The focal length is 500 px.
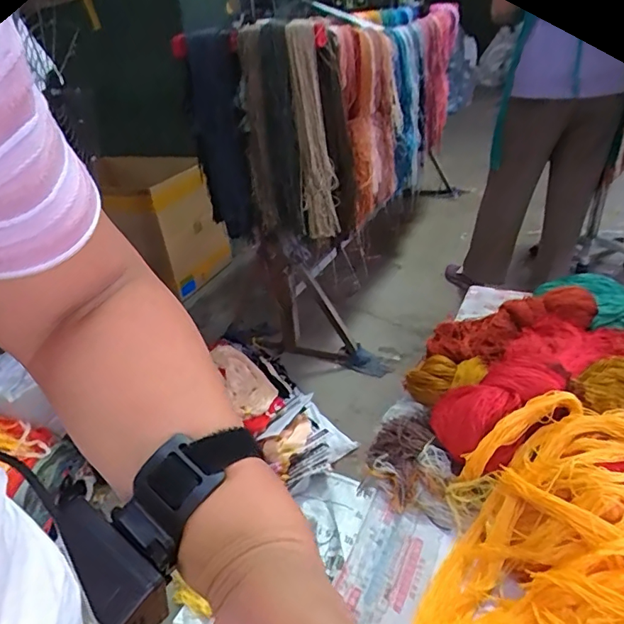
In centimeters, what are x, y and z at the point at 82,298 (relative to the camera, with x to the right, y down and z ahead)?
(-13.1, -0.7, 28.4)

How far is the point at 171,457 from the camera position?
0.248m

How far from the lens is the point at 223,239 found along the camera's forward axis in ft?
6.980

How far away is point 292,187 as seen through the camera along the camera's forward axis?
1.344 metres

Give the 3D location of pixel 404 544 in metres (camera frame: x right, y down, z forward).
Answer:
(0.096, 0.242, 0.517)

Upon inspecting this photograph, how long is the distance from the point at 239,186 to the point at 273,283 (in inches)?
13.14

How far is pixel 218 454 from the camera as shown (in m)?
0.254

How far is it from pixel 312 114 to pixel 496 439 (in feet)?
3.204

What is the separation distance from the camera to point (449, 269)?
75.66 inches

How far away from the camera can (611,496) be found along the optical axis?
416 mm

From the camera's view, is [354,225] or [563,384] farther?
[354,225]

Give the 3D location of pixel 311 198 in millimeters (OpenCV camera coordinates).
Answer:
(-1, -304, 1340)

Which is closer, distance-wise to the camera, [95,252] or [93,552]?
[93,552]

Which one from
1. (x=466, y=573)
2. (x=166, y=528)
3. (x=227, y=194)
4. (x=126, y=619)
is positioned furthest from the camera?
(x=227, y=194)

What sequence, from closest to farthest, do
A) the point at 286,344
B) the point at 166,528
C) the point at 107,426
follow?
the point at 166,528 < the point at 107,426 < the point at 286,344

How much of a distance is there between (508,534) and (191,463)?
34.7cm

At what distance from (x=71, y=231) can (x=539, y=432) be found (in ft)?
1.565

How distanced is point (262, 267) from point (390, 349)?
20.51 inches

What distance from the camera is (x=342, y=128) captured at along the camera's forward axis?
1.308 meters

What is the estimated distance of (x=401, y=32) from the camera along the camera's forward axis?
6.262ft

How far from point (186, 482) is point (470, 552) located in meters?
0.352

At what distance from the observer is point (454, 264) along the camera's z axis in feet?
6.383

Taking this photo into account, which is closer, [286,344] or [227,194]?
[227,194]
